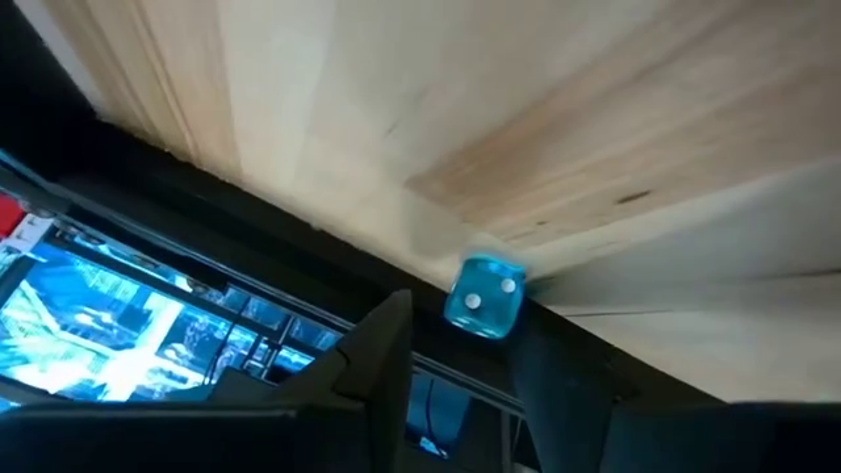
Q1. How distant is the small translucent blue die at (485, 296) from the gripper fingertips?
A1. around 0.9 in

